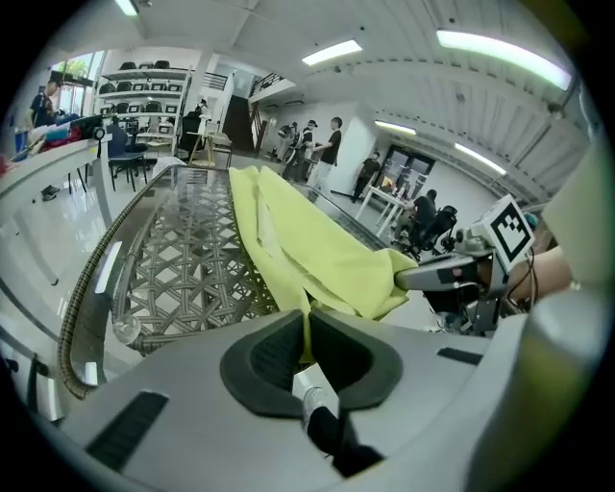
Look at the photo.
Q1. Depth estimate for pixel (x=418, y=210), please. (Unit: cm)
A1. 206.6 cm

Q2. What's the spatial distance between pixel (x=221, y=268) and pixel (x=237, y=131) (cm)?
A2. 695.0 cm

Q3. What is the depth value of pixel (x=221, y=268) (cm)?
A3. 18.0 cm

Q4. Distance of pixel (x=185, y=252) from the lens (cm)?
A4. 17.3 cm

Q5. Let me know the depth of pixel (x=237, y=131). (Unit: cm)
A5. 476.8 cm

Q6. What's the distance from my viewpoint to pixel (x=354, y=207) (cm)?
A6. 391.0 cm

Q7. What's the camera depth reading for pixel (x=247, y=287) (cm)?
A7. 17.3 cm

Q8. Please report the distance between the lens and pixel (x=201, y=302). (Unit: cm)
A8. 13.5 cm

